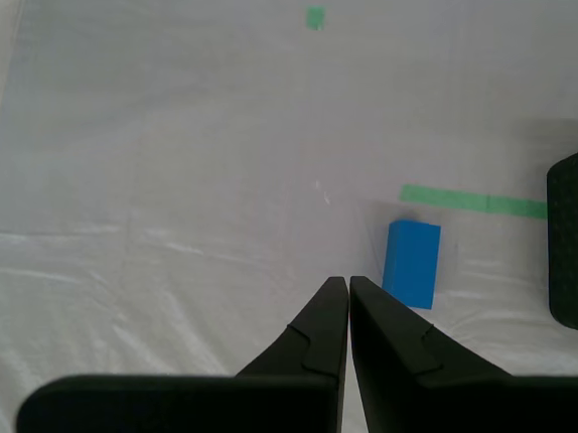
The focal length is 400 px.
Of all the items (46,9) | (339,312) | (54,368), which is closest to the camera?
(339,312)

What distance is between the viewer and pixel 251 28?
17.10 inches

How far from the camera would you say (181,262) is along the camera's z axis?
0.40 m

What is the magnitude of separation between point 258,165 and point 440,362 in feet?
1.21

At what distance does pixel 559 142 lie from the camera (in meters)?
0.42

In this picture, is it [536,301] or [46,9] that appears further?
[46,9]

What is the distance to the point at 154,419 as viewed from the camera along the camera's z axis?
35 mm

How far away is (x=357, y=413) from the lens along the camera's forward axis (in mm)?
379

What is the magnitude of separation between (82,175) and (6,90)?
122 millimetres

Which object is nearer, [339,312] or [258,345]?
[339,312]

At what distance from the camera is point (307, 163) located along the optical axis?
41.5cm

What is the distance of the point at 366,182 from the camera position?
0.41 metres

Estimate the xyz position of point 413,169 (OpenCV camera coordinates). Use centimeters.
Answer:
(13.1, -4.9, 41.4)

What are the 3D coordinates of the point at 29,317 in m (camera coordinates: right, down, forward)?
(-0.254, 0.099, 0.394)

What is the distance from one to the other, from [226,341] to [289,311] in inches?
2.72

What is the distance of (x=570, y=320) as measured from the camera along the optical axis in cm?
36.7

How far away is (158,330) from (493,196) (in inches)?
14.61

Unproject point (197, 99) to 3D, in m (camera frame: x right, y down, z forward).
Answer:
(-0.096, -0.123, 0.425)

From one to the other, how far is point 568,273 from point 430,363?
0.40m

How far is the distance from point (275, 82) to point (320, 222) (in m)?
0.16

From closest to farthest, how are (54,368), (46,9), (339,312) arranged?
(339,312) < (54,368) < (46,9)

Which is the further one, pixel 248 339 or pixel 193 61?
pixel 193 61

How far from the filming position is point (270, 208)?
0.41 metres
